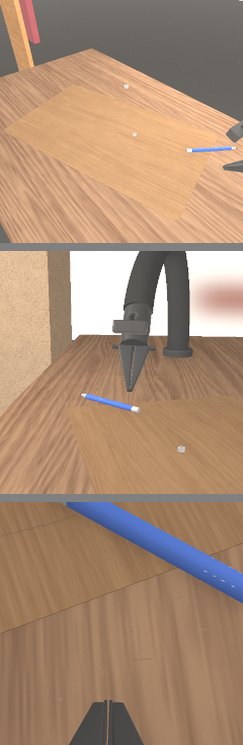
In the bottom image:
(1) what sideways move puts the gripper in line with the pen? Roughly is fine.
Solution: Roughly 38 millimetres to the right for the pen.
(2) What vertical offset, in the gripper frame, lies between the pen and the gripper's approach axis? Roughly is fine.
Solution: Just 41 millimetres up.
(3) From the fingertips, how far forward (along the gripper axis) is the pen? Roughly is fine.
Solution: Looks like 37 millimetres.
